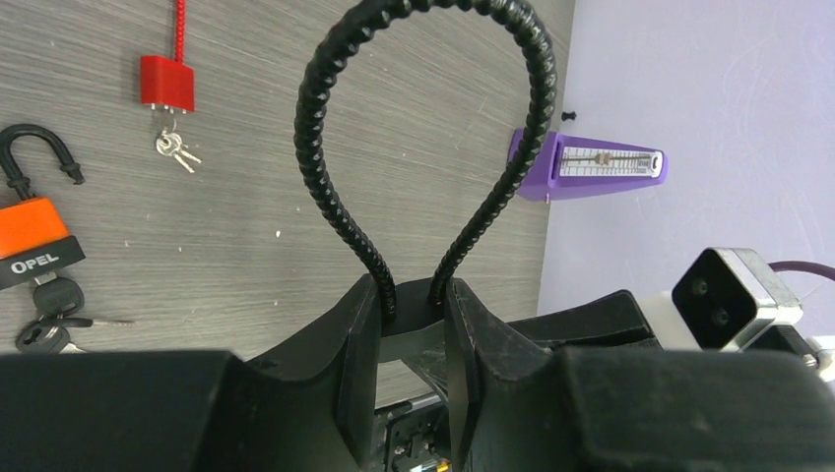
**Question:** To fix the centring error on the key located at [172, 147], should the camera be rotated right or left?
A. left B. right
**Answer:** A. left

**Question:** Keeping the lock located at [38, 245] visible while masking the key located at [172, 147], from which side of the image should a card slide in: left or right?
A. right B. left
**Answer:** A. right

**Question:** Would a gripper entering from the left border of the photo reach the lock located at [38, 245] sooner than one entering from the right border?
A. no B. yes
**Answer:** B. yes

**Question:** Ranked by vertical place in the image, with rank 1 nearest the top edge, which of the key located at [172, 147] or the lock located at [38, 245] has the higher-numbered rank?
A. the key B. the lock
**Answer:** B. the lock

